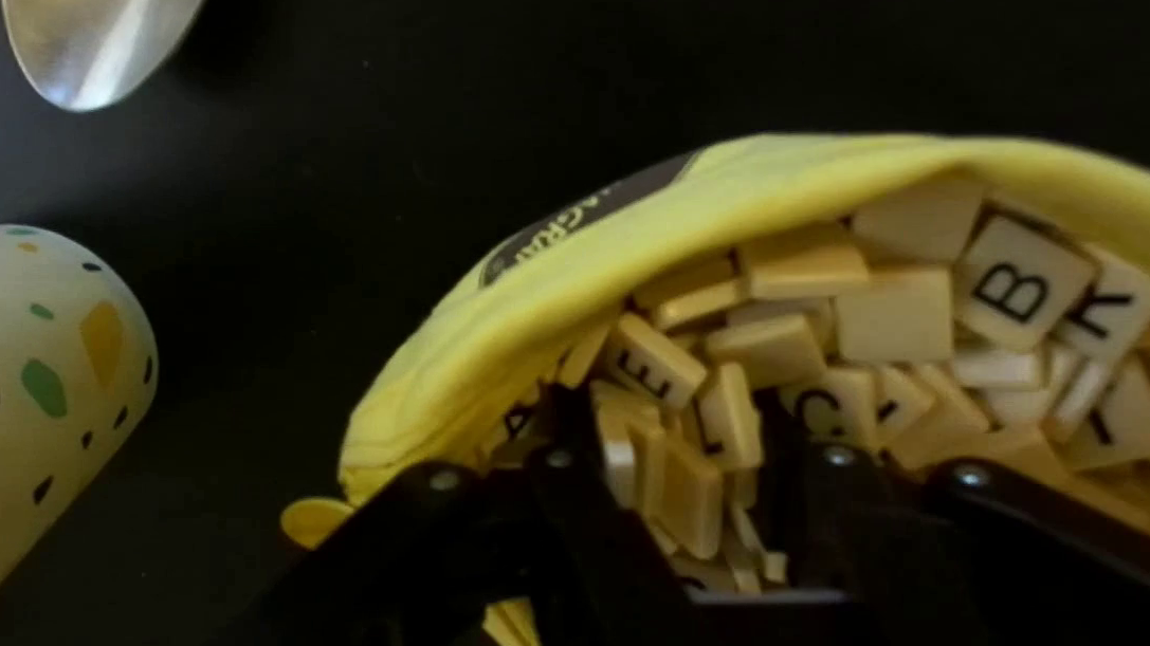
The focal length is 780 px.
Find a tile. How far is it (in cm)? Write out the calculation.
Location: (1024, 277)
Opposite edges: (984, 337), (1046, 236)
Span in the image = sqrt((1046 - 984)^2 + (337 - 236)^2) = 119 px
Real span: about 1.9 cm
Distance from the camera = focal length * real span / span in the image = 780 * 1.9 / 119 = 12.5 cm
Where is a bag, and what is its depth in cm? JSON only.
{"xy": [761, 184], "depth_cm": 12.0}
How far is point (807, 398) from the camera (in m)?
0.139
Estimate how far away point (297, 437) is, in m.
0.195
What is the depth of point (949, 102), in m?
0.153
